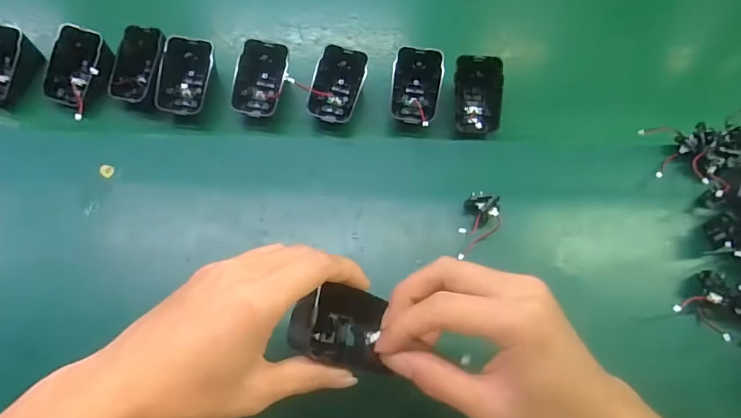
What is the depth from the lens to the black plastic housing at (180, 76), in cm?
41.3
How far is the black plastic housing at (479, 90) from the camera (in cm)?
41.7
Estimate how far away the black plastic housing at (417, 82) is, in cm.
41.6
